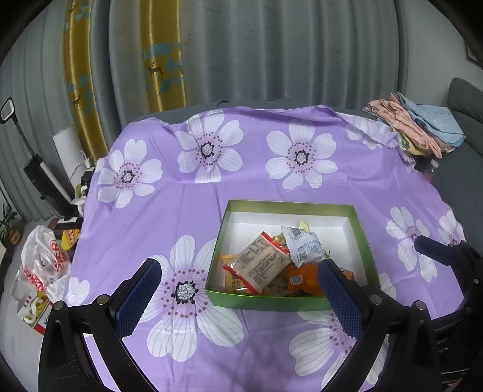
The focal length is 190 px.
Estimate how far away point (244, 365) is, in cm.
19.9
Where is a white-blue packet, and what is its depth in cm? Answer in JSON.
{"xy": [305, 246], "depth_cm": 25.9}
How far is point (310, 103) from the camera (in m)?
0.874
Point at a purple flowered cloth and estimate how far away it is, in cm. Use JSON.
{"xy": [247, 187], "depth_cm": 54.0}
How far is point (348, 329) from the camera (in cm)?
6.2
